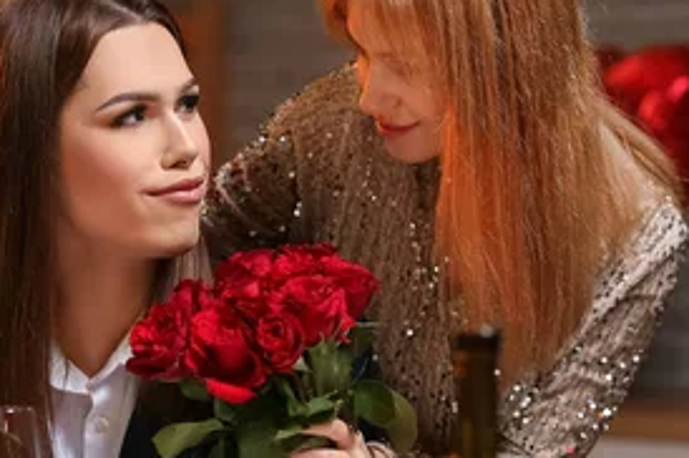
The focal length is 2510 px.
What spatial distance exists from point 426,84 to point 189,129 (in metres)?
0.27

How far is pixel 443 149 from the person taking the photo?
2405mm

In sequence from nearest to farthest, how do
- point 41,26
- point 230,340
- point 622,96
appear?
point 230,340
point 41,26
point 622,96

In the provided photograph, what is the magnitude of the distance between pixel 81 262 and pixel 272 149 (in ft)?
1.42

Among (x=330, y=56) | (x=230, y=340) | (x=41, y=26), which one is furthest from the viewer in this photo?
(x=330, y=56)

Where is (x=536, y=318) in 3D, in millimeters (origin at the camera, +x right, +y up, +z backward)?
(185, -86, -2404)

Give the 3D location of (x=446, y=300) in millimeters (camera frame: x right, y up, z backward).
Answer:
(100, -71, -2472)

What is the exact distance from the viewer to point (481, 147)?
238 cm

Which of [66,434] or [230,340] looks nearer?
[230,340]

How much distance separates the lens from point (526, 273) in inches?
93.9

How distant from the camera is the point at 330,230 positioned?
259 centimetres

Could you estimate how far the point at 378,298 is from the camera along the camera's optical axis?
252 cm

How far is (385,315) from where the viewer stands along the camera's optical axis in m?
2.51

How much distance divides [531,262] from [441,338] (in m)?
0.14

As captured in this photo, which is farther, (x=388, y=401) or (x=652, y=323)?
(x=652, y=323)

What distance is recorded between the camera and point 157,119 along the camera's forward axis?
2191mm

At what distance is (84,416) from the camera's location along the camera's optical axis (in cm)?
222

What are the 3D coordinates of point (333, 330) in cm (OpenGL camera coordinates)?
(-1, -8, -190)

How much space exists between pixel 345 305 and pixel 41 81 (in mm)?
422

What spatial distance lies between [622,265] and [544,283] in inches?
4.1

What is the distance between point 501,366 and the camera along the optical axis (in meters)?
2.41

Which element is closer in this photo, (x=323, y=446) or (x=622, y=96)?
(x=323, y=446)

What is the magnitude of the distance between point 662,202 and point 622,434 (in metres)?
1.63
